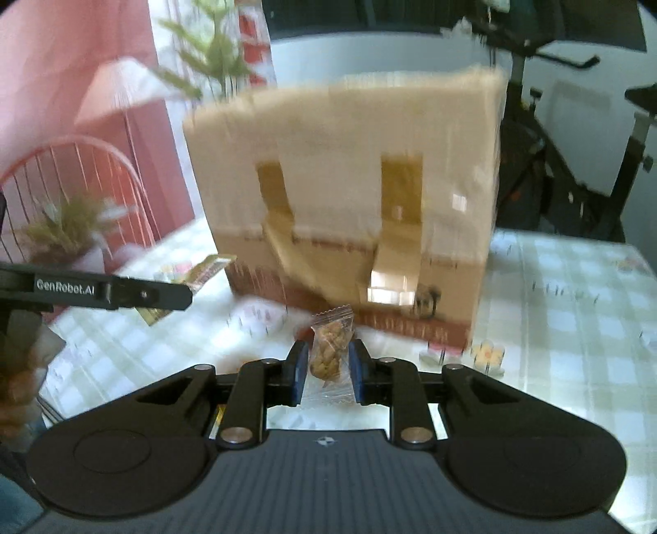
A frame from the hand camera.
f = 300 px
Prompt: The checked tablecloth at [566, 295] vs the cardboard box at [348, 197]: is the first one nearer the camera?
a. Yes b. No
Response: b

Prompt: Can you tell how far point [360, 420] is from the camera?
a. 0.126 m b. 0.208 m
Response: b

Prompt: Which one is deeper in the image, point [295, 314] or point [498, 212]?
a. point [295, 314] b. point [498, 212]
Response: b

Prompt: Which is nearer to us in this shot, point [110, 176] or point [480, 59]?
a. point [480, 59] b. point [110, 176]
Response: b

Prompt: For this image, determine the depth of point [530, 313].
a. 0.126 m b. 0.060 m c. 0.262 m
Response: c

